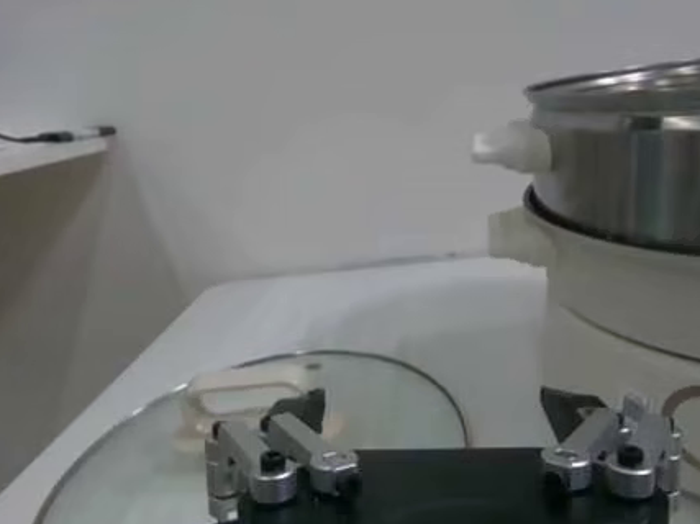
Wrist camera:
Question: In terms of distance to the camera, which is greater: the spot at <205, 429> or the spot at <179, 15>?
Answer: The spot at <179, 15>

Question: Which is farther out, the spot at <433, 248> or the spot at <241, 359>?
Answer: The spot at <433, 248>

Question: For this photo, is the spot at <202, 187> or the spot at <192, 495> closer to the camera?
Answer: The spot at <192, 495>

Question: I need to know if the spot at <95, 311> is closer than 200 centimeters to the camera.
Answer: Yes

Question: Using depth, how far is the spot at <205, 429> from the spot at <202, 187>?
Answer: 45.2 centimeters

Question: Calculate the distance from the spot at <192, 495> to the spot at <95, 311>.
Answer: 57.3 centimeters

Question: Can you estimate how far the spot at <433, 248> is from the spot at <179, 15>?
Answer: 43.5 centimeters

